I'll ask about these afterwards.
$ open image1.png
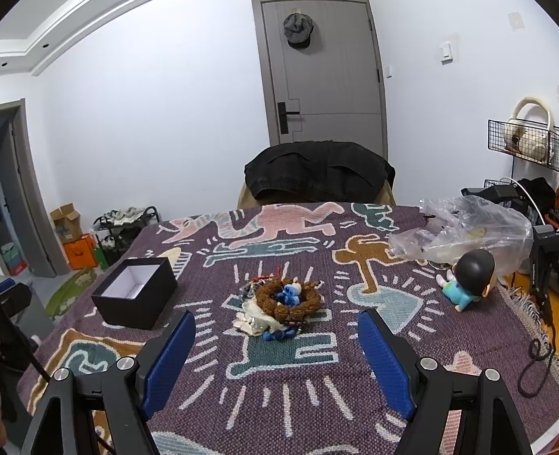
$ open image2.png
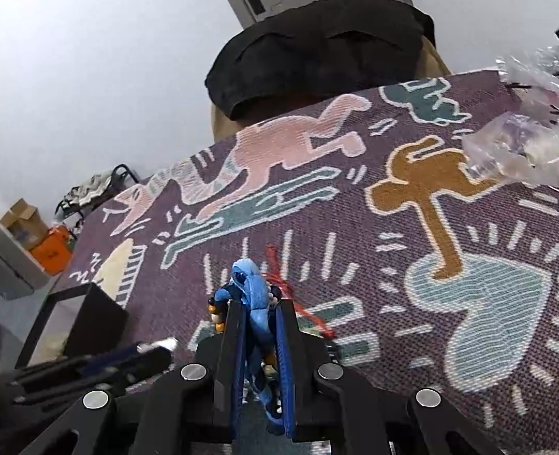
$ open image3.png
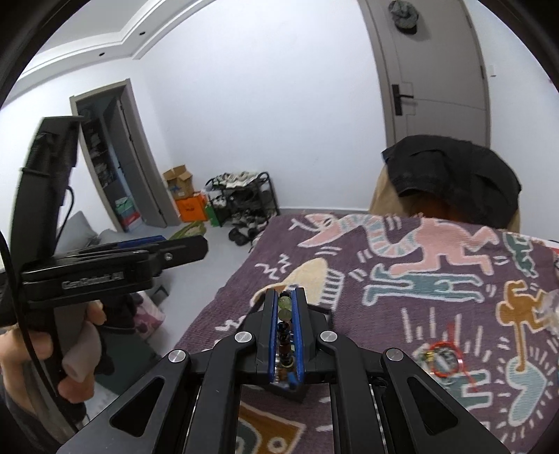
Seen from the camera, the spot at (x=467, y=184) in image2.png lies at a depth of 10.2 in.
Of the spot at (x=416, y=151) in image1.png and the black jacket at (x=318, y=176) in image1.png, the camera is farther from the spot at (x=416, y=151) in image1.png.
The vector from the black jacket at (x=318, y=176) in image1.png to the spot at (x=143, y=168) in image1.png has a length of 63.9 in.
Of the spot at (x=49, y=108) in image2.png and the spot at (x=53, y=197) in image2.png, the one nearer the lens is the spot at (x=49, y=108) in image2.png.
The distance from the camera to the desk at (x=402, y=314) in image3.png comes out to 10.7 in.
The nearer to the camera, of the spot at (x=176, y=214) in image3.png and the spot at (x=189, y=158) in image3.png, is the spot at (x=189, y=158) in image3.png.
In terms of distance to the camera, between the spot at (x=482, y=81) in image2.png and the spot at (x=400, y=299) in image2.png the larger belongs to the spot at (x=482, y=81) in image2.png.
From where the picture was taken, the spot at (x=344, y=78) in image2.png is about 21.6 in away.
